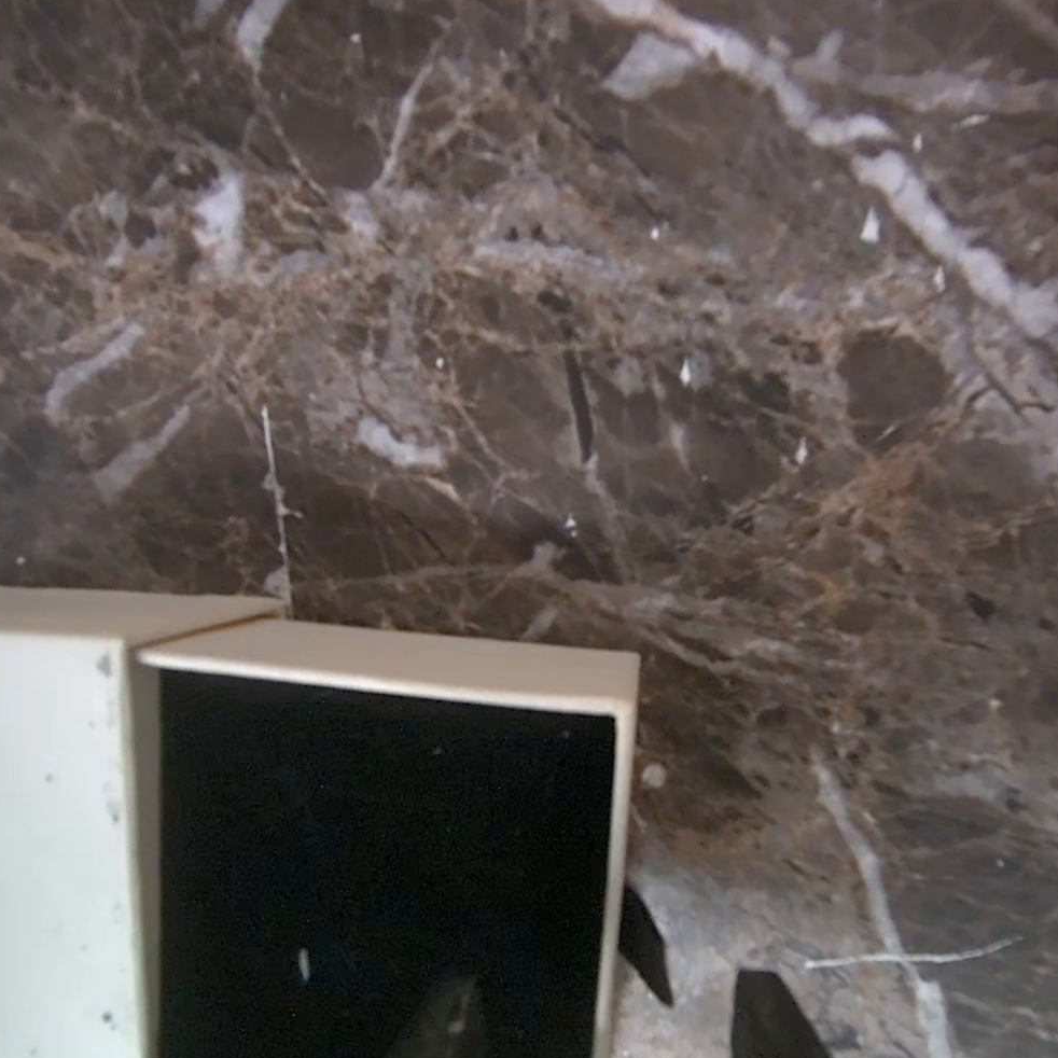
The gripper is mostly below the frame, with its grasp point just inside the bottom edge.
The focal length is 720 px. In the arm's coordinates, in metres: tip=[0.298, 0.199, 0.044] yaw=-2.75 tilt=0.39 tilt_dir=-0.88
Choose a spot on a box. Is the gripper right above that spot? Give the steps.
Box: at (95, 857)
Spot straight below the gripper: (616, 989)
Gap right in the picture ≈ -0.069 m
Gap up in the picture ≈ 0.018 m
Picture right, in the arm's axes = (cos(yaw), sin(yaw)) = (cos(-2.75), sin(-2.75)) = (-0.924, -0.382)
Picture up, in the arm's axes = (-sin(yaw), cos(yaw)) = (0.382, -0.924)
Move = gap right × picture right + gap up × picture up = -0.069 × (-0.924, -0.382) + 0.018 × (0.382, -0.924) = (0.071, 0.010) m
New position = tip + move = (0.298, 0.199) + (0.071, 0.010) = (0.369, 0.209) m
Length of the move = √(0.071² + 0.010²) = 0.072 m
Lined up (within 0.02 m)? 0.072 ≥ 0.02, so no
